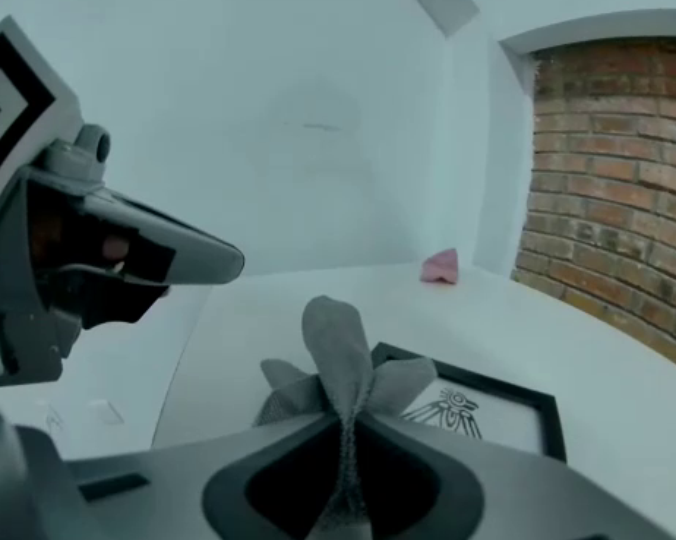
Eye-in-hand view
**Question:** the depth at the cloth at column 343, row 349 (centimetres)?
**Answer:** 12.3 cm.

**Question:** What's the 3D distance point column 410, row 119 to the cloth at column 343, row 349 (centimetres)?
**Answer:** 64.1 cm.

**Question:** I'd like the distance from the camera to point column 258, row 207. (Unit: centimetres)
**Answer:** 47.0 cm.

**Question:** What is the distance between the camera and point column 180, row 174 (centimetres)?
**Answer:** 39.7 cm.

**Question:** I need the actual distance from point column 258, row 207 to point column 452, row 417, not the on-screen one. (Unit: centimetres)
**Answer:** 49.4 cm.

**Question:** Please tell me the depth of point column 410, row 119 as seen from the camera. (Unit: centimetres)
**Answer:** 53.4 cm.

